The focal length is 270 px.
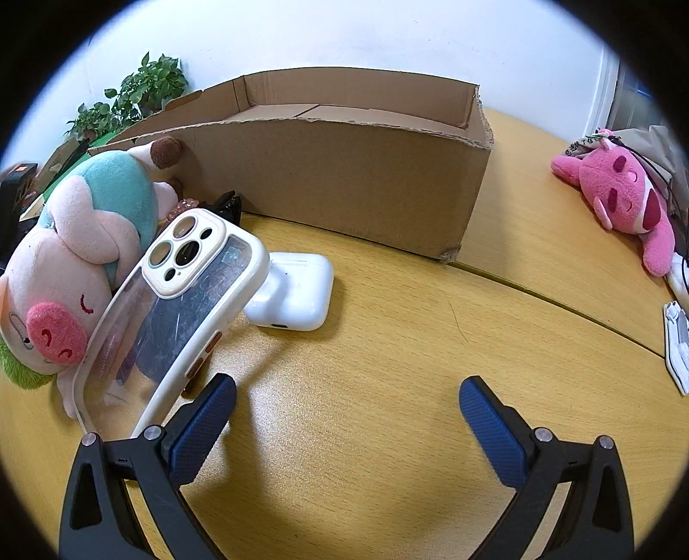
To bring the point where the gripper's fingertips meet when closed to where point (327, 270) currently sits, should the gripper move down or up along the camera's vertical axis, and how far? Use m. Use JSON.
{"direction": "up", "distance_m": 0.049}

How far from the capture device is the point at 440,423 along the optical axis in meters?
0.101

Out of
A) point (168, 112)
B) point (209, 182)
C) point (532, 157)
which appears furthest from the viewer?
point (532, 157)

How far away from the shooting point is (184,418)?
2.77 inches

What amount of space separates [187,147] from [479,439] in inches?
9.21

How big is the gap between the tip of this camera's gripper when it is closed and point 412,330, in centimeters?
3.8

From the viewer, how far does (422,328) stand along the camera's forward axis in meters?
0.130

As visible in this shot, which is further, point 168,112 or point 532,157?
point 532,157

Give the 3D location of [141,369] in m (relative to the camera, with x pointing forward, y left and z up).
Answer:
(0.085, 0.087, -0.031)

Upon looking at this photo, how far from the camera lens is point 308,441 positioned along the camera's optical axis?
98 millimetres

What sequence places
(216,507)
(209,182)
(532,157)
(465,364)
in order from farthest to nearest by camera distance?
1. (532,157)
2. (209,182)
3. (465,364)
4. (216,507)

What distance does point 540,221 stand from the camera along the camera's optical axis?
0.194 m

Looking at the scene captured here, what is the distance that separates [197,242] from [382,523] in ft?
0.474

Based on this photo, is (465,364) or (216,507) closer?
(216,507)

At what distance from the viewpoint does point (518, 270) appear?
154mm

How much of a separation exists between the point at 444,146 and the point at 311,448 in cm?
13.7

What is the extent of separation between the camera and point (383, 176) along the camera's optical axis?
0.392 feet

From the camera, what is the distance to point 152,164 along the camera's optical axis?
12.6cm

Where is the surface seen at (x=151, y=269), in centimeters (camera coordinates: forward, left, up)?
(10.2, 9.4, 1.3)

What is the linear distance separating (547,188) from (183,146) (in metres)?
0.389

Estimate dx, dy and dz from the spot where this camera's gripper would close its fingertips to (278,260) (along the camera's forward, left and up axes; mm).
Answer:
(1, 35, 55)

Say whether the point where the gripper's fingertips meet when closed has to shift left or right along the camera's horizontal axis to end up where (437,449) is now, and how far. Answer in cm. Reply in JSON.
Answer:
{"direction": "right", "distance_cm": 3.8}

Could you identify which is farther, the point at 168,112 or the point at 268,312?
the point at 168,112

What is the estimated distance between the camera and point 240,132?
121mm

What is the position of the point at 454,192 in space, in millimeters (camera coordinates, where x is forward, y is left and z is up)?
(111, -51, 50)

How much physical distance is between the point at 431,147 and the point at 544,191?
254 mm

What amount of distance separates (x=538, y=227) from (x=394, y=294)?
168mm
